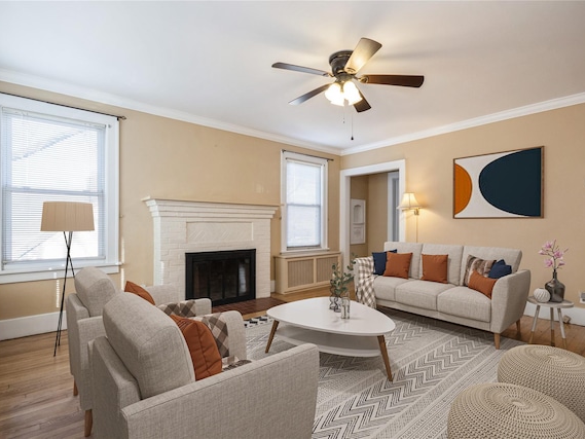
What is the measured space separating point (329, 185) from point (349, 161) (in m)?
0.63

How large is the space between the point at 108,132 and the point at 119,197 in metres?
0.79

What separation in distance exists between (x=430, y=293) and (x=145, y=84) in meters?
3.85

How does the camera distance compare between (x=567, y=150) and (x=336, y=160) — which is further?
(x=336, y=160)

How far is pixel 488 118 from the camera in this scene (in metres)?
4.23

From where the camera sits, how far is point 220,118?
4.58 metres

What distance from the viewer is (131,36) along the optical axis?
256cm

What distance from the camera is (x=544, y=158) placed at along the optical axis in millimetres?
3819

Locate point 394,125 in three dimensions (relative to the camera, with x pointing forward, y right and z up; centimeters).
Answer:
(471, 155, 142)

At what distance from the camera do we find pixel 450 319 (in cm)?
327

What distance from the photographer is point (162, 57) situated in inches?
113

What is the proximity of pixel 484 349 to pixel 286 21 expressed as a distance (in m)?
3.31

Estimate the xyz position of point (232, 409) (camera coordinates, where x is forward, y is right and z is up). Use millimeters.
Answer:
(1158, -216, -695)

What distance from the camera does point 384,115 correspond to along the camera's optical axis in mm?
4267

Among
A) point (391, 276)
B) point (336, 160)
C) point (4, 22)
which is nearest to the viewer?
point (4, 22)

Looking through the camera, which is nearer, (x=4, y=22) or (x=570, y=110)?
(x=4, y=22)

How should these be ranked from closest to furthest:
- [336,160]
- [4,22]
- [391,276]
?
[4,22] < [391,276] < [336,160]

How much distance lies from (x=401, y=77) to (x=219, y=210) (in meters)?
3.02

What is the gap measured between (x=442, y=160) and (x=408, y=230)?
123 cm

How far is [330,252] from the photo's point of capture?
20.0 ft

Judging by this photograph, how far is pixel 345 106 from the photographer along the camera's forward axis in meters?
3.99

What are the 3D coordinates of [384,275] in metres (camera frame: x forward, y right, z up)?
(4.18, 1.23, -0.74)

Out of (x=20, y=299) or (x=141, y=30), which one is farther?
(x=20, y=299)
